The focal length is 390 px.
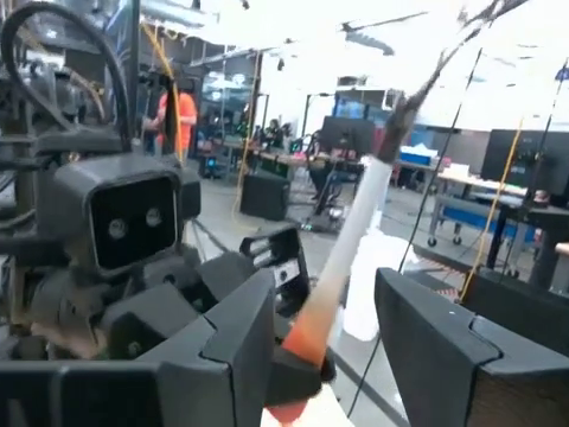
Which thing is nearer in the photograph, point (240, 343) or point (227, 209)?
point (240, 343)

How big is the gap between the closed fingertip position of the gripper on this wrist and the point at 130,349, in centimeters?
8.8

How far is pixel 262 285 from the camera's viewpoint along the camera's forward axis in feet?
0.301

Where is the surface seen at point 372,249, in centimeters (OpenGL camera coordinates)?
(52.8, -21.6, -227.7)

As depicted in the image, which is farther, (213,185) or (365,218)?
(213,185)

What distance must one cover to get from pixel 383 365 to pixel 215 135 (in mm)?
4238

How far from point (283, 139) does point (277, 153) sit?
304 mm

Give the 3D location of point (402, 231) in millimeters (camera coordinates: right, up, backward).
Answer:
(1564, -244, -5038)

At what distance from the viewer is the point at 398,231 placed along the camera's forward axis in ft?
16.503

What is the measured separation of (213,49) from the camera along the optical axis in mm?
5307

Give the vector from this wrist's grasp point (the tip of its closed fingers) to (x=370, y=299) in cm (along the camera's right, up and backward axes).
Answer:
(50.4, -49.7, -218.2)

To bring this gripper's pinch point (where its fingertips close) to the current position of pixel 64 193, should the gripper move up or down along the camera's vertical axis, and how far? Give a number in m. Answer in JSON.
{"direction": "up", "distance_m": 0.028}

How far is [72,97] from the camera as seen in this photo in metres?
0.385

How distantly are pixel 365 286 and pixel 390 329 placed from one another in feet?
7.493

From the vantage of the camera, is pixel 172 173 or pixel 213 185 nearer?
pixel 172 173

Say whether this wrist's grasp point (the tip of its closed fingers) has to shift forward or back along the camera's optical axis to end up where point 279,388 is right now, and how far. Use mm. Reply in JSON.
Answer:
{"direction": "forward", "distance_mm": 20}

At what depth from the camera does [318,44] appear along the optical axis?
5181 millimetres

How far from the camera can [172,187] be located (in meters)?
0.194

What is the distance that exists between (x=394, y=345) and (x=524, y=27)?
5153 millimetres

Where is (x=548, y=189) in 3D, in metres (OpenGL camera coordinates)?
(1.776, 0.163, -2.517)

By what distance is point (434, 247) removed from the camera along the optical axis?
15.020 ft

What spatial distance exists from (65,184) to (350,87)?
5369 millimetres

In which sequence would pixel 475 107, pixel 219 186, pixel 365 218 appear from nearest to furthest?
pixel 365 218
pixel 475 107
pixel 219 186

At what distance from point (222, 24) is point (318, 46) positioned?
4.278 feet

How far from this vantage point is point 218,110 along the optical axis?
5.508m

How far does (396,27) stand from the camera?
4623 mm

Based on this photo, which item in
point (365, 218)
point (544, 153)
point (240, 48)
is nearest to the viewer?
point (365, 218)
